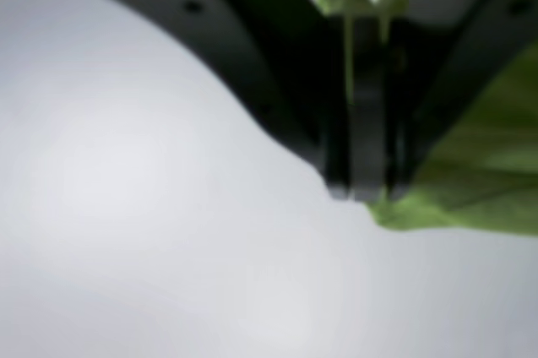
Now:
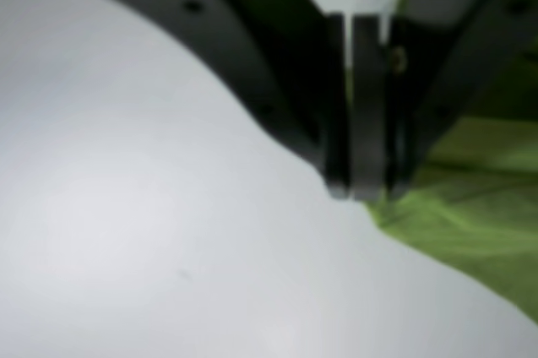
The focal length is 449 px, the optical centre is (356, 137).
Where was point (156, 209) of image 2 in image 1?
[191, 127]
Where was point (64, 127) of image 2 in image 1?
[104, 53]
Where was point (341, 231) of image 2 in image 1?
hidden
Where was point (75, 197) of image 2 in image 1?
[119, 117]
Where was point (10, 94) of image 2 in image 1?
[52, 22]
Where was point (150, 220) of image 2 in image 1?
[187, 137]
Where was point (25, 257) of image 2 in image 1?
[78, 169]
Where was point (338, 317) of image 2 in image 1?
[353, 219]
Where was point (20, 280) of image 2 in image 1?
[74, 189]
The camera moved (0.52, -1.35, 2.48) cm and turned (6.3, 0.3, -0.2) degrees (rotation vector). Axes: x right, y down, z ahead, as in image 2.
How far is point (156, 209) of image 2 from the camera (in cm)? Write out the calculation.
Same point in image 1: (191, 127)
Lens distortion: small
Corrected for the turn = (191, 127) rotated by (-6.3, -0.3, 0.2) degrees = (188, 176)
Parallax in y = 176 - 209 = -33 px
Pixels from centre = 176 - 137 = 39 px
Depth = (focal length * move down - pixels from centre * move ahead) / parallax = (449 * (-1.35) - 39 * 2.48) / (-33) = (-606.15 - 96.72) / (-33) = -702.87 / (-33) = 21.3 cm
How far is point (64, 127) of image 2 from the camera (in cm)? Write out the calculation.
Same point in image 1: (104, 53)
Lens distortion: small
Corrected for the turn = (104, 53) rotated by (-6.3, -0.3, 0.2) degrees = (105, 102)
Parallax in x = 105 - 64 = 41 px
Pixels from centre = 105 - 356 = -251 px
Depth = (focal length * move right - pixels from centre * move ahead) / parallax = (449 * 0.52 - (-251) * 2.48) / 41 = (233.48 - (-622.48)) / 41 = 855.96 / 41 = 20.9 cm
